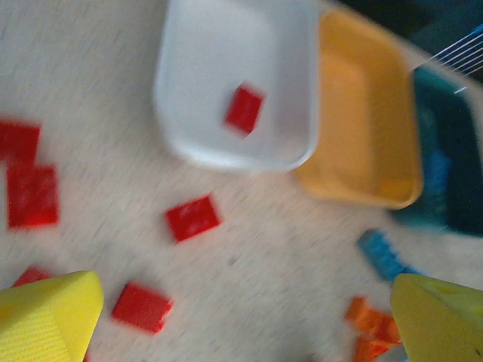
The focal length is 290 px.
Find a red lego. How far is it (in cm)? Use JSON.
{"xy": [141, 308], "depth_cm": 23.9}
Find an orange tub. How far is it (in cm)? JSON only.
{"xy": [364, 161], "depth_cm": 41.6}
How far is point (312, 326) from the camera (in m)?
0.32
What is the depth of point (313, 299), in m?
0.33
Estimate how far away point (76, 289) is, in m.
0.08
